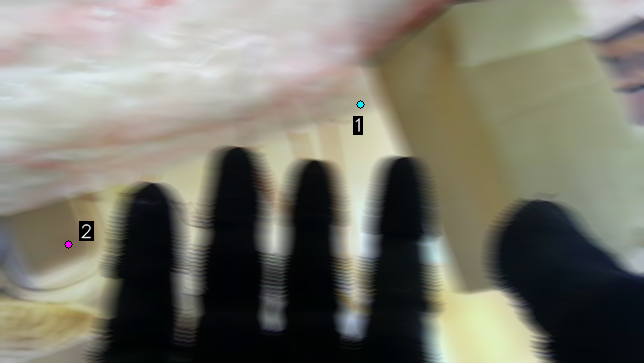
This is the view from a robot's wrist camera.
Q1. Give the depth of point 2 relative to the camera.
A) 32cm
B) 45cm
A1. B

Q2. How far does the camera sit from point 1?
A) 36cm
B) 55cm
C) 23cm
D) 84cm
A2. B

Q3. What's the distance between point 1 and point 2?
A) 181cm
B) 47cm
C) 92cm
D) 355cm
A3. B

